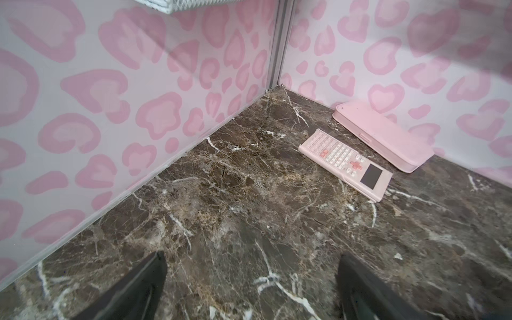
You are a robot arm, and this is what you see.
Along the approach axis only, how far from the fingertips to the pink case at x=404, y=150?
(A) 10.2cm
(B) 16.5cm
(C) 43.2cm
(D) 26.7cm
(D)
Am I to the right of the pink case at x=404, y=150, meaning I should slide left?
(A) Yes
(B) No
(B)
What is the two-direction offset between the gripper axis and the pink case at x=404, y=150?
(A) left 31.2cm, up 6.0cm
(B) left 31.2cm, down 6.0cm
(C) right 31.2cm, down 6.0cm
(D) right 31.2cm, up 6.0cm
(C)
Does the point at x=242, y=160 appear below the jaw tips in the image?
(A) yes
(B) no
(B)
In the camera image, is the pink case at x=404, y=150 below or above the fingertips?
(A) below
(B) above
(B)
